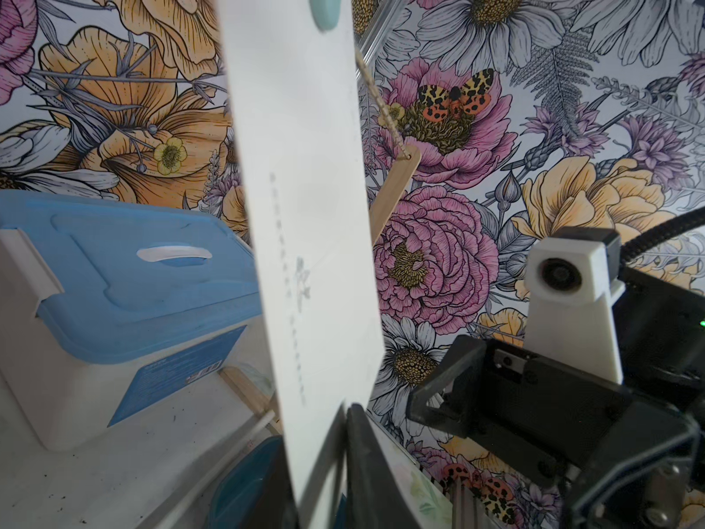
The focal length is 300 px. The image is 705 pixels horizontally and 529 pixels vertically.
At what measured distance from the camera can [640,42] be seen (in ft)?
1.878

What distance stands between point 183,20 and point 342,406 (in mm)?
527

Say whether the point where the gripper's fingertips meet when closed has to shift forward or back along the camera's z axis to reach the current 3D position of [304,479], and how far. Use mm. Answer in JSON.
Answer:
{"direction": "back", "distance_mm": 26}

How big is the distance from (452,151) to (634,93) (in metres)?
0.317

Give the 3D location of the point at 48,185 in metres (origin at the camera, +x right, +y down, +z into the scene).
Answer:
(-0.419, -0.102, 0.375)

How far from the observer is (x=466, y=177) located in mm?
681

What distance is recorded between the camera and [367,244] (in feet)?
0.438

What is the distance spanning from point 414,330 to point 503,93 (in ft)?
1.727

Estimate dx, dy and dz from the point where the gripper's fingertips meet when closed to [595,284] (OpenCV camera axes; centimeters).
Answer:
(13.5, -3.8, 7.1)

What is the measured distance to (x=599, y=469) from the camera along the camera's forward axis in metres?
0.130

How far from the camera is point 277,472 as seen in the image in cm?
6.8

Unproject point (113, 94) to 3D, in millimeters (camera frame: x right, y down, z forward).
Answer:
(-326, -218, 375)

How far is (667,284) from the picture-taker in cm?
21.5

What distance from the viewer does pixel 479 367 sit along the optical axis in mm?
220

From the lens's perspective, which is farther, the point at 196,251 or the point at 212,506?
the point at 196,251

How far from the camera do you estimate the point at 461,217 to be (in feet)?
2.261

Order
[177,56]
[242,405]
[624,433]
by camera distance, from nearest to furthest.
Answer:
[624,433] → [177,56] → [242,405]

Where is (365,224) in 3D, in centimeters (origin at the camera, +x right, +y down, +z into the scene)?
(0.5, -1.7, 13.2)

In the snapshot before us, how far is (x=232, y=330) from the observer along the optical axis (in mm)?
442

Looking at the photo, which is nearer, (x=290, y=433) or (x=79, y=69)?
(x=290, y=433)

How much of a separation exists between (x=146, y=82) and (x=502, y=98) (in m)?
0.669

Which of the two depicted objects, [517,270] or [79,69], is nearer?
[79,69]

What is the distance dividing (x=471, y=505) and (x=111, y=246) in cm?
80.7

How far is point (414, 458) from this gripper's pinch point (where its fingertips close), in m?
0.776

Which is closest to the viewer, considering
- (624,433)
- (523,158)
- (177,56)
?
(624,433)

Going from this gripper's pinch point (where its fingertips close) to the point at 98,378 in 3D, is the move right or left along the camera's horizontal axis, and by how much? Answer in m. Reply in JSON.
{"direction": "left", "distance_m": 0.229}

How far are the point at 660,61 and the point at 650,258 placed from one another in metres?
0.331
